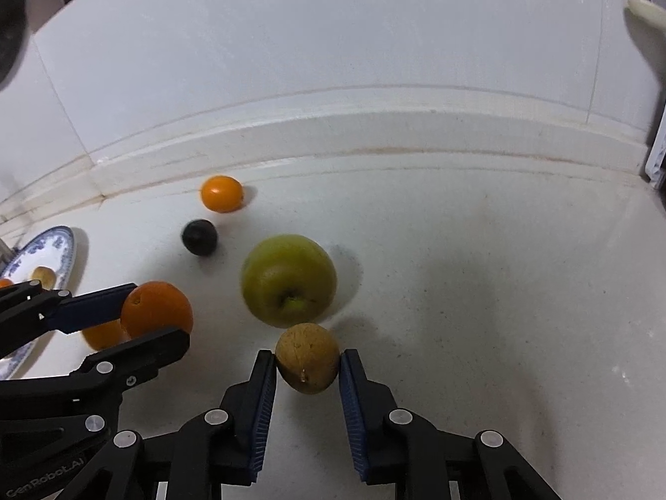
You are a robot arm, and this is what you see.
The camera sees the small brown-yellow fruit at (306, 350) at a depth of 10.7 centimetres.
From the lens, the green apple at (287, 273) is about 13.9 centimetres away.
To fit around the small brown-yellow fruit at (306, 350), the fingers should spread 2.6 centimetres.
The camera depth at the small orange citrus at (153, 305) is 13.4 centimetres.
